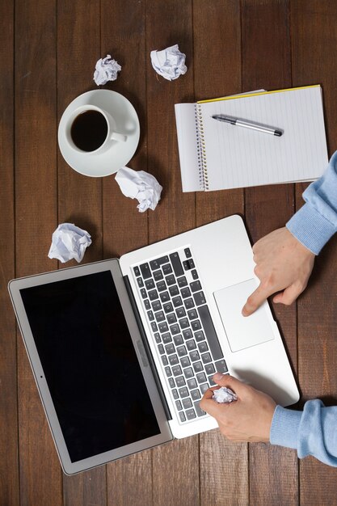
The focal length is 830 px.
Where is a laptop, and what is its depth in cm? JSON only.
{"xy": [147, 341], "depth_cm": 138.7}
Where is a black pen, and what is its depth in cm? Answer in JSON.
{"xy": [248, 124], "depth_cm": 135.9}
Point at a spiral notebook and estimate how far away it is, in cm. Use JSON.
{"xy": [249, 146], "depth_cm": 136.6}
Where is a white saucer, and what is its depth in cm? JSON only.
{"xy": [116, 149], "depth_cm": 138.7}
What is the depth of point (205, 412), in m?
1.366
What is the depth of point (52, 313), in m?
1.321
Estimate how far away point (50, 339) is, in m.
1.315
